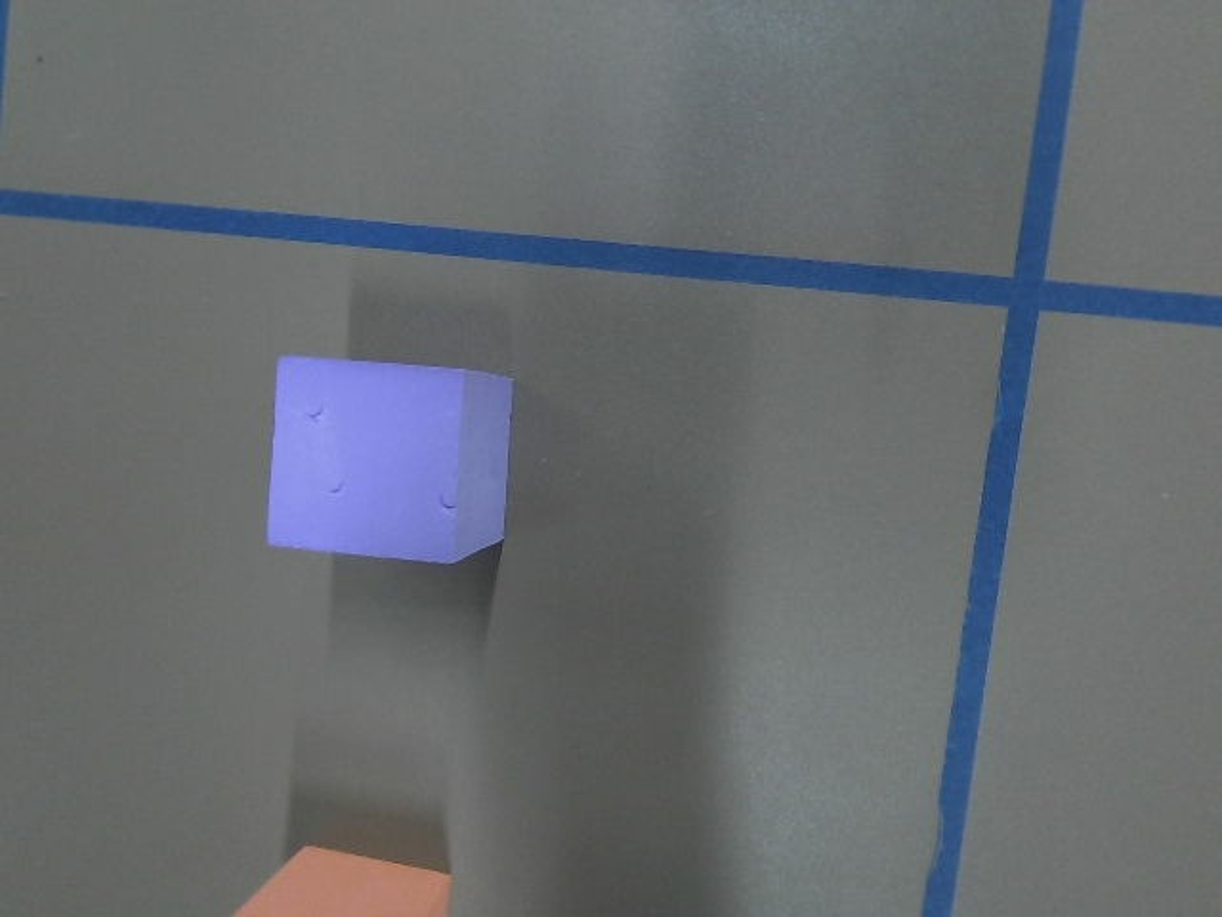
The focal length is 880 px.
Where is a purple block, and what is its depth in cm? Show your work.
Position in the image: (388, 449)
Endpoints: (273, 452), (506, 469)
Apparent span = √((506 − 273)² + (469 − 452)²) = 234 px
Physical span ≈ 7.9 cm
Depth = focal length × physical span ÷ apparent span = 880 × 7.9 ÷ 234 = 29.7 cm
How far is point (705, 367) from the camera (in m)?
0.32
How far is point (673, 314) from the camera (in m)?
0.32
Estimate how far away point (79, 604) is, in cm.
35.5
